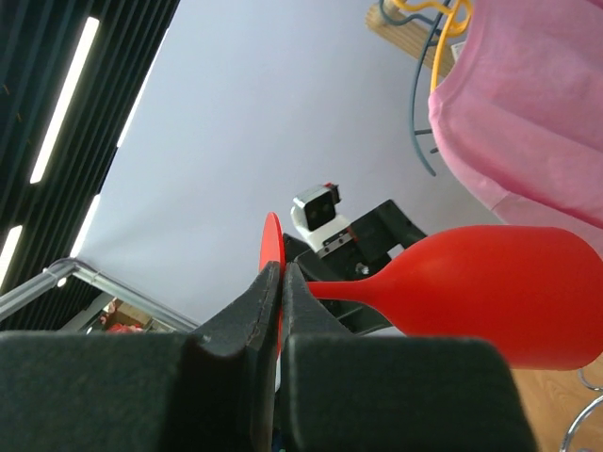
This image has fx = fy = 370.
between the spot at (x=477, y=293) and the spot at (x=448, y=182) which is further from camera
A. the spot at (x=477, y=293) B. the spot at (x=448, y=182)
B
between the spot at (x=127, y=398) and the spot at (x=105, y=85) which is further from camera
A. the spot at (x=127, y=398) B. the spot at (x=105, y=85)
B
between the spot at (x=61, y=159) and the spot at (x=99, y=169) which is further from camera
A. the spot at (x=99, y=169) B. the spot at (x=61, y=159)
A
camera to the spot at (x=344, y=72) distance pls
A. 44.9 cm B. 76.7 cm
B
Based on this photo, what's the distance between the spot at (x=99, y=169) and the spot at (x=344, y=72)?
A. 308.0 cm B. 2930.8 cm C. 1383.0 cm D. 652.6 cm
A
